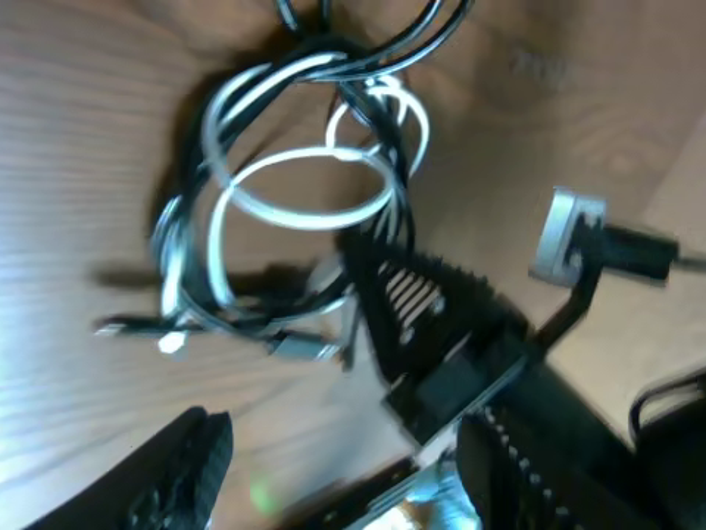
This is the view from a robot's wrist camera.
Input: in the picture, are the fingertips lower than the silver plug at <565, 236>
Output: yes
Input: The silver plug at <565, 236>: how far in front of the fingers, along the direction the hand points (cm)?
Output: 11.9 cm
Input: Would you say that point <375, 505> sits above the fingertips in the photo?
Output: no
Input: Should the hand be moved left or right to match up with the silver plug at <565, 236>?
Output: right
